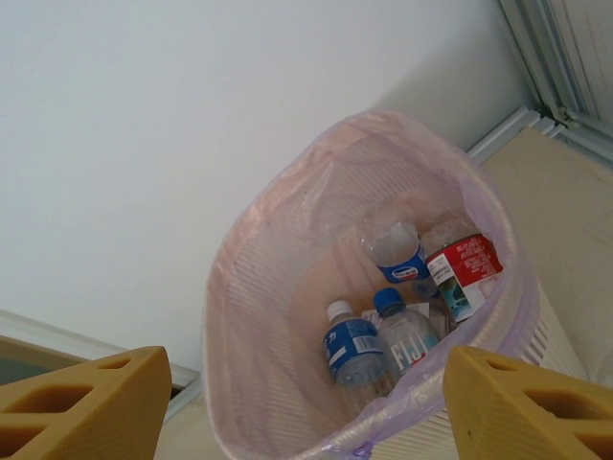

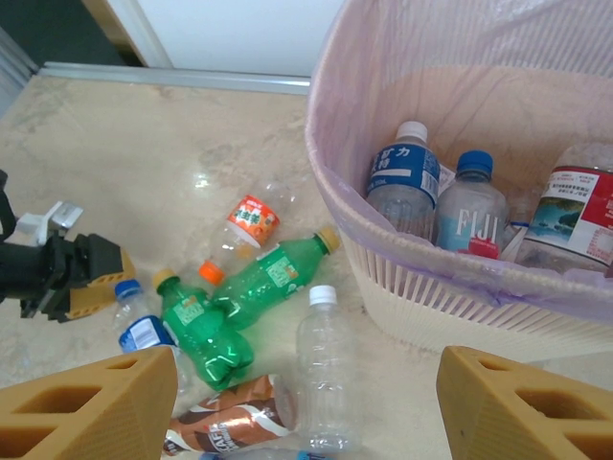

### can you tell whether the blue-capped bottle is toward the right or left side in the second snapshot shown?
left

